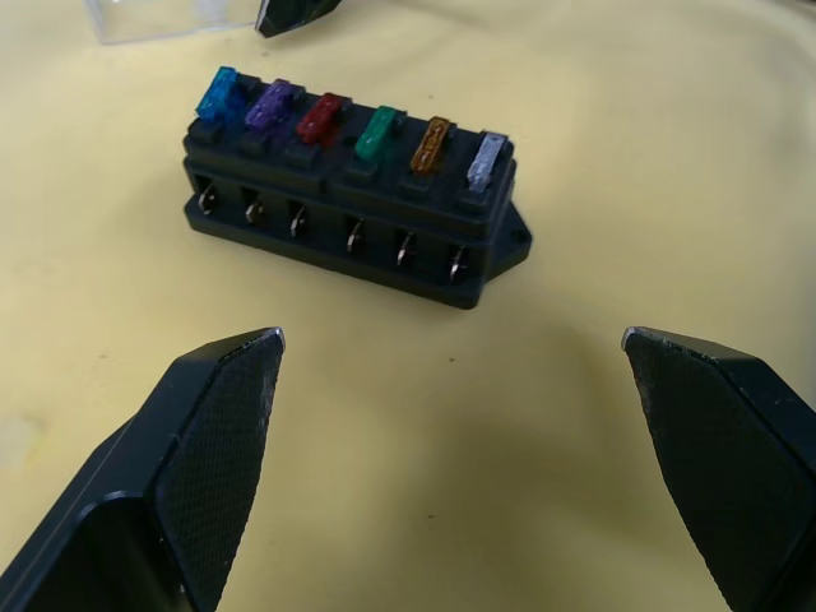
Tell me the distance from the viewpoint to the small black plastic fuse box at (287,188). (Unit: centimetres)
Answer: 14 centimetres
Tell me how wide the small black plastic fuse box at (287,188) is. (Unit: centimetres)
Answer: 5 centimetres
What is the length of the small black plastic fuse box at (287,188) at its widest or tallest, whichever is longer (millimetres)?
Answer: 104 millimetres
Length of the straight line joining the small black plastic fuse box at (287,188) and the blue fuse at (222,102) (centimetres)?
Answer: 3 centimetres
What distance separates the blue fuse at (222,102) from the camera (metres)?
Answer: 0.14 metres
